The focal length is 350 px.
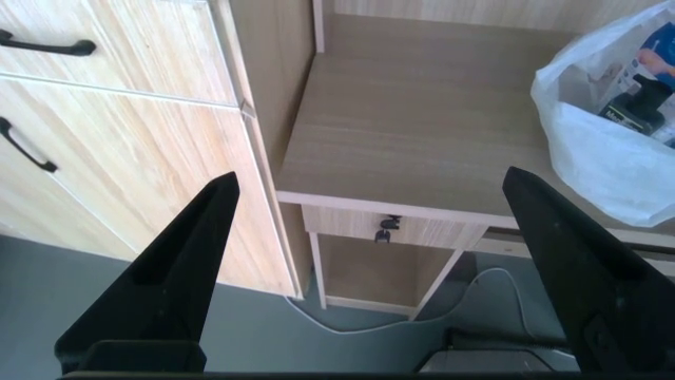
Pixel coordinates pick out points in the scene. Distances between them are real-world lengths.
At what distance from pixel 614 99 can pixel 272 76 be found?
1.492 feet

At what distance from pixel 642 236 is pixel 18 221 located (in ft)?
4.83

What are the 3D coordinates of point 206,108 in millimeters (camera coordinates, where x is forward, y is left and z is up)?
(434, 156, 111)

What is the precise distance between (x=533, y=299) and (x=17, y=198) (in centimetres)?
148.1

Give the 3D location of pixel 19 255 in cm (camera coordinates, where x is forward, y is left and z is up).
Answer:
(123.5, 109.5, -20.0)

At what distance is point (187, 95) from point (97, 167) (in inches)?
12.25

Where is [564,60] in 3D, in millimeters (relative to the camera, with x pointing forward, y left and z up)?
(496, -333, 197)

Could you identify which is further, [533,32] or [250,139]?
[533,32]

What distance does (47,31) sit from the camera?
382 millimetres

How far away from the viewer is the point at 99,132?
1.714ft

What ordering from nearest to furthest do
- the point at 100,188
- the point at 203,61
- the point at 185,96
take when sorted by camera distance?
the point at 203,61, the point at 185,96, the point at 100,188

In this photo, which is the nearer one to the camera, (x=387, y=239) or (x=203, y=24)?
(x=203, y=24)

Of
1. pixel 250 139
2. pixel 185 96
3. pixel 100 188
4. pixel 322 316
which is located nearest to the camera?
pixel 185 96

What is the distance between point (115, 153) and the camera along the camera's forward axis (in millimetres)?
563

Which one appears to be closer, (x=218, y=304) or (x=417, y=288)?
(x=417, y=288)

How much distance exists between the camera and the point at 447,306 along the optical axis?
1.09 m

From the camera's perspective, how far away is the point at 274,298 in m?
1.12

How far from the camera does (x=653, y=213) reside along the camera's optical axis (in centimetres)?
43.1

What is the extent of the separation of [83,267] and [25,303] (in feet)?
0.60

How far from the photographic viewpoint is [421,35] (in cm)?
69.8

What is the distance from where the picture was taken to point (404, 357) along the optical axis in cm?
102.1

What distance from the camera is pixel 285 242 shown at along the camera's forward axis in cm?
73.9

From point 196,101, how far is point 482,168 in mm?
400
